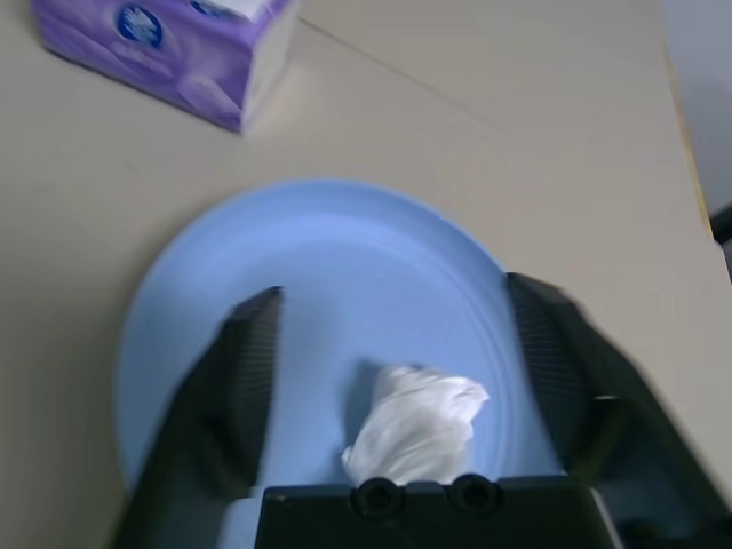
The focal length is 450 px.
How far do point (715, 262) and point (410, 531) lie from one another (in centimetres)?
44.3

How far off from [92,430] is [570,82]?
0.503 meters

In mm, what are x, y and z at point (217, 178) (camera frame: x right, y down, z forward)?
(-79, -52, 249)

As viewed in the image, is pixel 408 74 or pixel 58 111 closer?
pixel 58 111

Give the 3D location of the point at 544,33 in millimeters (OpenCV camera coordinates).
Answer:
(206, -268, 497)

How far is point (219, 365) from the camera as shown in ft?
0.303

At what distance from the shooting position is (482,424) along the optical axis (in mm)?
224

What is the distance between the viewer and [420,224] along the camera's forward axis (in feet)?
0.851

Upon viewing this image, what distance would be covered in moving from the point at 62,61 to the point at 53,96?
0.089ft

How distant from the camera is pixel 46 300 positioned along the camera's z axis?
185 millimetres

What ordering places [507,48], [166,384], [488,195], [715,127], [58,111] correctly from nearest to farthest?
[166,384] → [58,111] → [488,195] → [507,48] → [715,127]

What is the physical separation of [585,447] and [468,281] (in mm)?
174

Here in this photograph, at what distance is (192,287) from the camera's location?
19.3cm

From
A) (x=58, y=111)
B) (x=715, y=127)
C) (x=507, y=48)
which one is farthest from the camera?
(x=715, y=127)

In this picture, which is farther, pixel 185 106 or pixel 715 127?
pixel 715 127

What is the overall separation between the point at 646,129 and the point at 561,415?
474 mm

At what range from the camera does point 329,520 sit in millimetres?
66

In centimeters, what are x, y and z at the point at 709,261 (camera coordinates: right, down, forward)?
(29.8, -1.0, 37.9)

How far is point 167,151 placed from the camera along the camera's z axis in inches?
9.59

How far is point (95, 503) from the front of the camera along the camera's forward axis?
161 mm

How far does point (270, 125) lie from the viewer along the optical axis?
0.925ft

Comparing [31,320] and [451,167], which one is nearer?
[31,320]

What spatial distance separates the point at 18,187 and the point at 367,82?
232mm
